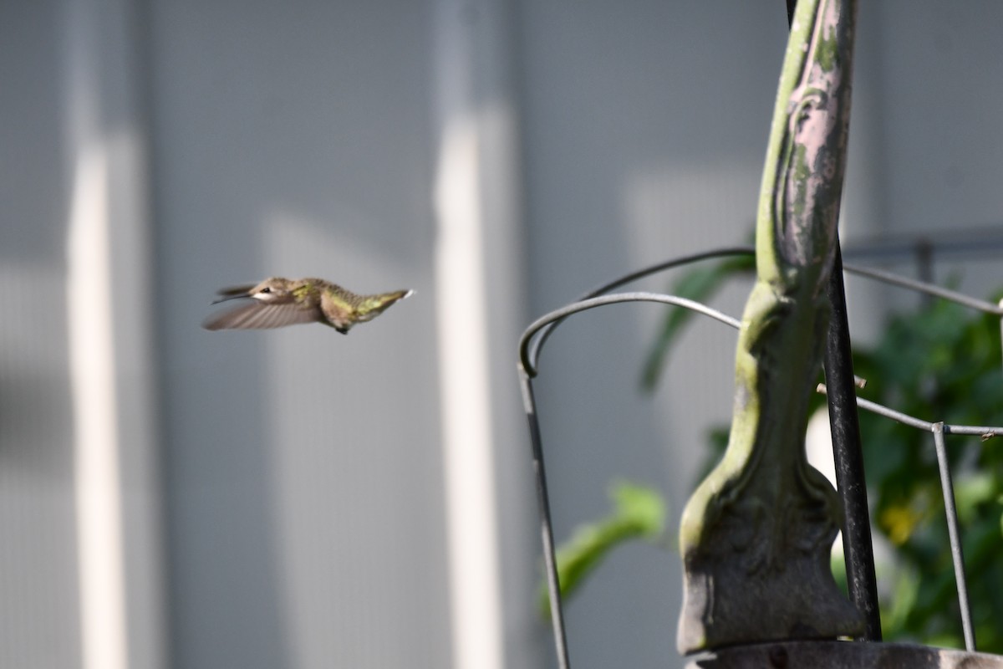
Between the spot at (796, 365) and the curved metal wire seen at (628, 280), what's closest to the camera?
spot at (796, 365)
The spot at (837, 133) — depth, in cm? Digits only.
49.0
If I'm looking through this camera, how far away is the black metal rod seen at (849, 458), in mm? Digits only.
644
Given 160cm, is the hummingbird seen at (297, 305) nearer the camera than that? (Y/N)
Y
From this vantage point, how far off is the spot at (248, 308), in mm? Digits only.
709
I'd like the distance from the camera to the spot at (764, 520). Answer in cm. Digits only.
50.5
